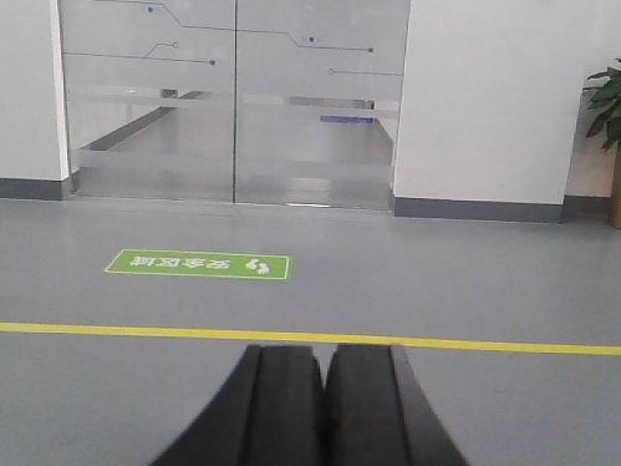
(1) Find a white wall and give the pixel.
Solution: <489, 86>
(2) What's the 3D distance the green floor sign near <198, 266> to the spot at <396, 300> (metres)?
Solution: 0.85 m.
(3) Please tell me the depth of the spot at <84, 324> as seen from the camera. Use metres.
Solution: 2.08 m.
